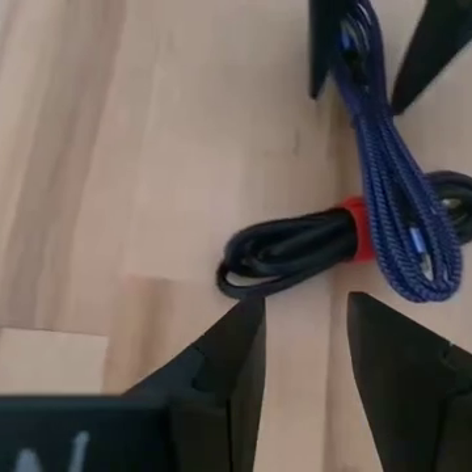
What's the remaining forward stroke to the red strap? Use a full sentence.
Counting only the direction the gripper points, the red strap is ahead of the jaw tips by 0.073m.
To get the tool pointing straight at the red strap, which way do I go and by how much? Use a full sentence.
The end effector points straight at the red strap after shifting 0.023m right and 0.010m up.
